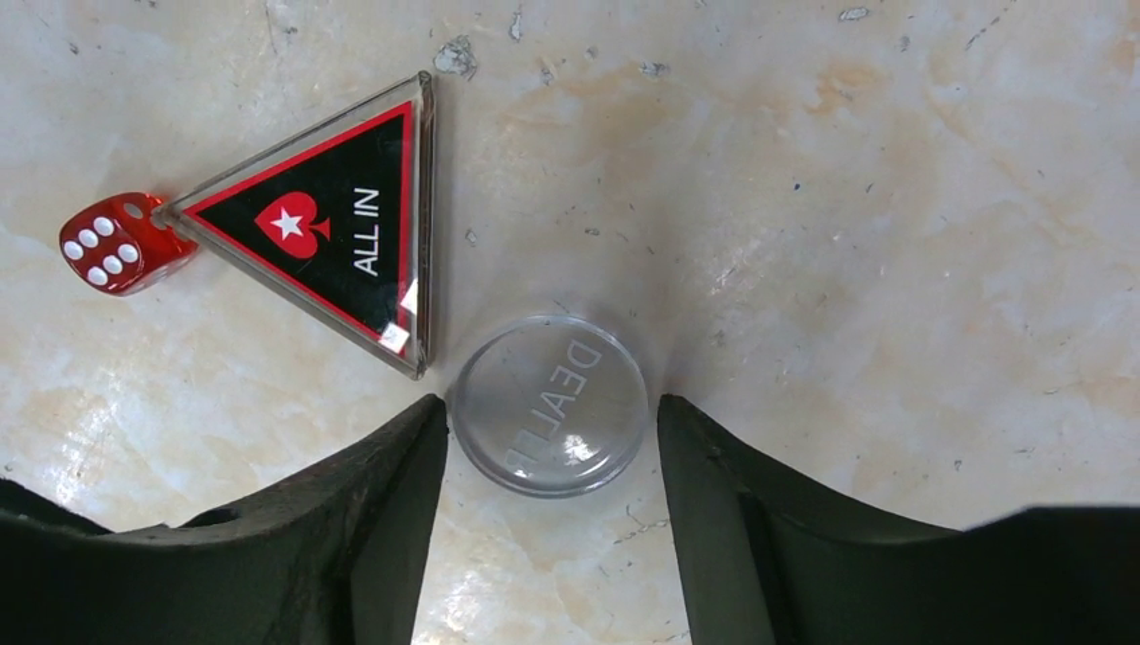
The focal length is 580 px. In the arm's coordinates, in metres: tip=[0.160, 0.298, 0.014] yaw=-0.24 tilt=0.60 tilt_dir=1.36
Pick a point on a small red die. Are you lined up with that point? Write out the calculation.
Small red die: pixel (124, 254)
Going straight down, the gripper lands at: (555, 403)
Gap right in the image ≈ -0.092 m
Gap up in the image ≈ 0.041 m
Image right, in the arm's axes = (cos(yaw), sin(yaw)) = (cos(-0.24), sin(-0.24)) = (0.971, -0.238)
Image up, in the arm's axes = (-sin(yaw), cos(yaw)) = (0.238, 0.971)
Move = gap right × image right + gap up × image up = -0.092 × (0.971, -0.238) + 0.041 × (0.238, 0.971) = (-0.080, 0.062) m
New position = tip + move = (0.160, 0.298) + (-0.080, 0.062) = (0.080, 0.360) m
Length of the move = √((-0.080)² + 0.062²) = 0.101 m
Lined up (within 0.02 m)? 0.101 ≥ 0.02, so no
